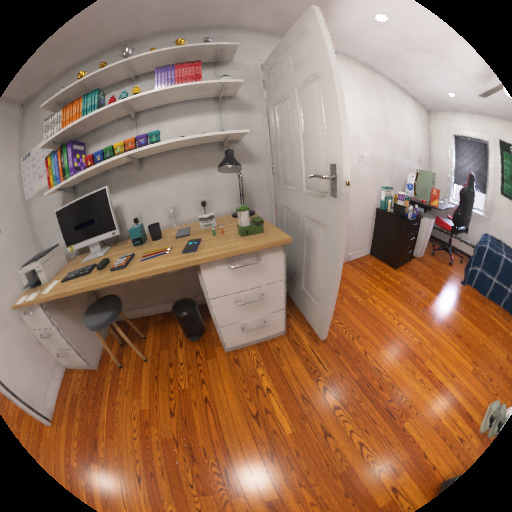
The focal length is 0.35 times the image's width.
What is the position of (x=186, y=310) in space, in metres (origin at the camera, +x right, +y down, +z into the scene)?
(-0.461, 0.362, 1.107)

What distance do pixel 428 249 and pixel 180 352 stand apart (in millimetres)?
3484

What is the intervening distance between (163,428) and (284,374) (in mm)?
803

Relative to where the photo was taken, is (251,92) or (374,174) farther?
(374,174)

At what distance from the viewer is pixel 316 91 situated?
0.557m

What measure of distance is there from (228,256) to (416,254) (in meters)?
2.570

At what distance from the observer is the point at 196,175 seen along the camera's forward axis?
3.708 ft

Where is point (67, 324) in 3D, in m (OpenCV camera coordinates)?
(-1.334, 0.485, 0.712)

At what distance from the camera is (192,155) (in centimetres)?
106.0

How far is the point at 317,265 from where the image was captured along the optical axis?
1.009 m

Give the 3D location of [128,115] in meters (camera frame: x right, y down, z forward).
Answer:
(-0.883, -0.974, 0.761)

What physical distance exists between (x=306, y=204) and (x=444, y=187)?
3260 mm

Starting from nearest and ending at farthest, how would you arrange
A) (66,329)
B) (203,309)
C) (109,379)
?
(66,329)
(109,379)
(203,309)

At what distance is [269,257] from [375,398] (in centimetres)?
102.8

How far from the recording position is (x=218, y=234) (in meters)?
0.948

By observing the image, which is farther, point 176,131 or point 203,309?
point 203,309

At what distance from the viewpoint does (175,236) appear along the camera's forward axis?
1.011 metres

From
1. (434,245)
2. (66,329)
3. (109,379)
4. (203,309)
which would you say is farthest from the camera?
(434,245)

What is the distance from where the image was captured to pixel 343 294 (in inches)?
58.52

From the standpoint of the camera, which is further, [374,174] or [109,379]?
[374,174]

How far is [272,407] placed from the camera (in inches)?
28.93

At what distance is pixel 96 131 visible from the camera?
0.708m

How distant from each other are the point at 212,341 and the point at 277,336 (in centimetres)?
47.1
